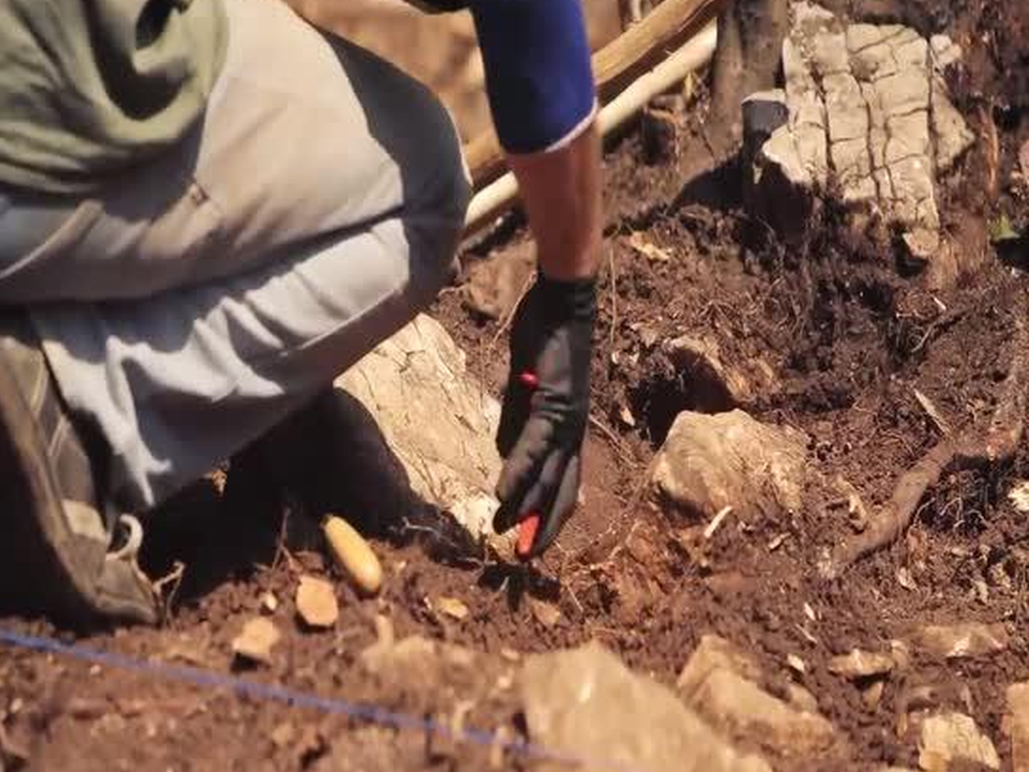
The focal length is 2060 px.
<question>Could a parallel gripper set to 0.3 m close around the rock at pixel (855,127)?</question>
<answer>Yes.</answer>
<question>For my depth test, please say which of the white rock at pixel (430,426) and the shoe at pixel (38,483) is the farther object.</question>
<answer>The white rock.</answer>
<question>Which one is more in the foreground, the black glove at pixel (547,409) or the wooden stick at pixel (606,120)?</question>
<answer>The black glove.</answer>
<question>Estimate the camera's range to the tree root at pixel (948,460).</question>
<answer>1.79 m.</answer>
